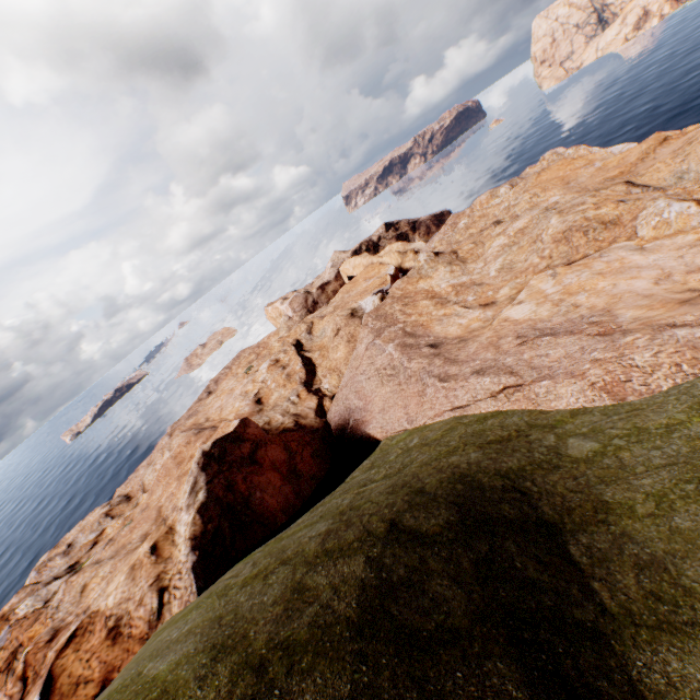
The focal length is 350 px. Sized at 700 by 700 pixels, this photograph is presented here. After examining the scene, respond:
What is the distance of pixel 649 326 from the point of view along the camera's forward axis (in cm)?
1692

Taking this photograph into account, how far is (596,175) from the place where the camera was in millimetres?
36906

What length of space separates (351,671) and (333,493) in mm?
13259

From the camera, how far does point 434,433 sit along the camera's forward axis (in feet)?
70.3

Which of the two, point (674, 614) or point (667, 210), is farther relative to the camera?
point (667, 210)

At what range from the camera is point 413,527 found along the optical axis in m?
10.9

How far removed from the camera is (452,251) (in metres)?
46.0

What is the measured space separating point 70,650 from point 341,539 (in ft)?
42.9

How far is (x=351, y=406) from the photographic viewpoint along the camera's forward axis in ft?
108

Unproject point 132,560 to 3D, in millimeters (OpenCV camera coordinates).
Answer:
(-10662, 10339, 17188)

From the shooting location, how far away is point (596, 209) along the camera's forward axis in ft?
91.5

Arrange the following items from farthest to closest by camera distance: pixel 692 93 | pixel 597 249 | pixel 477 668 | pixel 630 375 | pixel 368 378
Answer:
pixel 692 93
pixel 368 378
pixel 597 249
pixel 630 375
pixel 477 668

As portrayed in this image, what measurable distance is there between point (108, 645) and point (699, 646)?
18.9 metres

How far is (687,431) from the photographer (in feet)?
40.8

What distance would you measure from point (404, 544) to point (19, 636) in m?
22.8

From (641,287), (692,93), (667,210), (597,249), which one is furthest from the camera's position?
(692,93)

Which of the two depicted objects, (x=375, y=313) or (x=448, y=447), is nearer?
(x=448, y=447)

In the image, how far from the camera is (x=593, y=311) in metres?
20.6

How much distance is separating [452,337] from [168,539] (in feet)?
76.6

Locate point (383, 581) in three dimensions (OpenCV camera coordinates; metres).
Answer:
(0.84, 5.81, 8.79)

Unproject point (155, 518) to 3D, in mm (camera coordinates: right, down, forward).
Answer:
(-12966, 11286, 23375)

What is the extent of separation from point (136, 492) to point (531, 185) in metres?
60.3

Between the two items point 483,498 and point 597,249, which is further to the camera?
point 597,249
